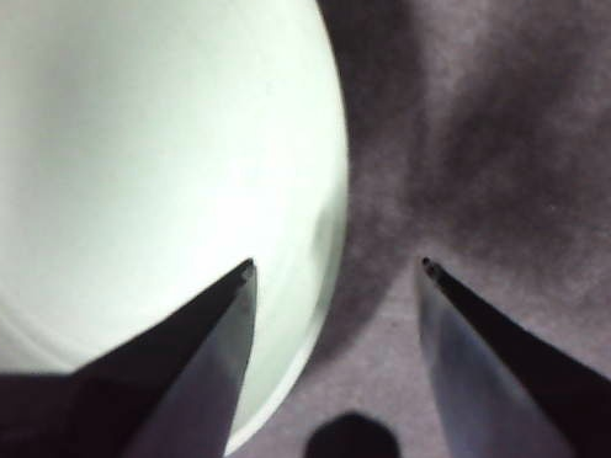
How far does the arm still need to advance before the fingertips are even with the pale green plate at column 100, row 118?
It's 57 mm.

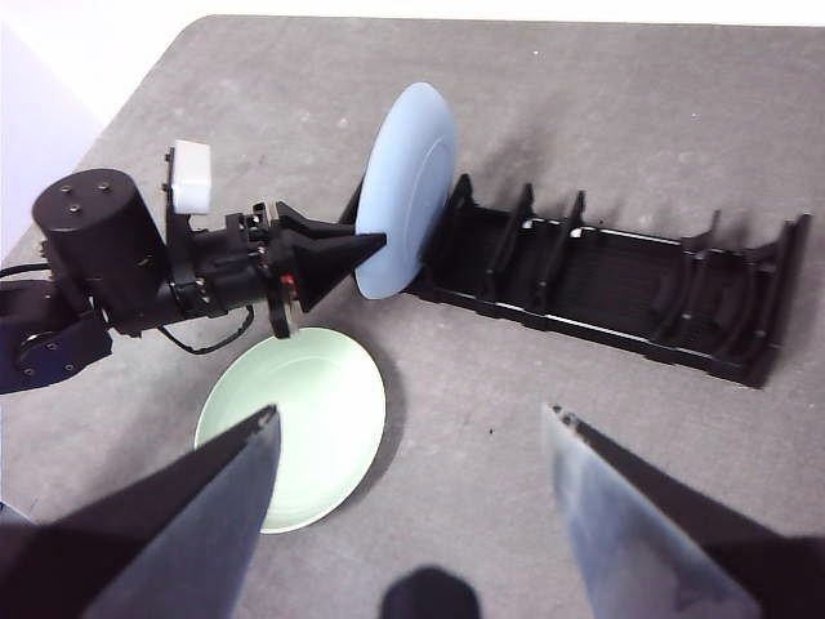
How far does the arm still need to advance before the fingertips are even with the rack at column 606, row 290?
It's 398 mm.

